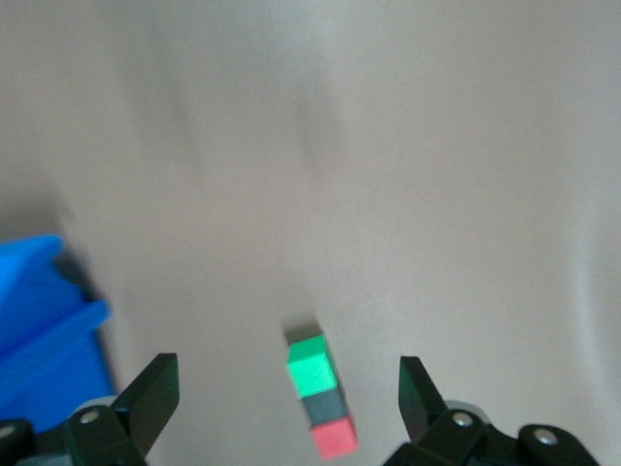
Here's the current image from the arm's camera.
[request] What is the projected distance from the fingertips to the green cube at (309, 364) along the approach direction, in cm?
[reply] 14.9 cm
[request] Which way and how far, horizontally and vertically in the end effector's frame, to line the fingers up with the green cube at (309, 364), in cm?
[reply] right 0.6 cm and down 5.9 cm
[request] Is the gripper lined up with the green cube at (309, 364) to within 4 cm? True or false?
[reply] false
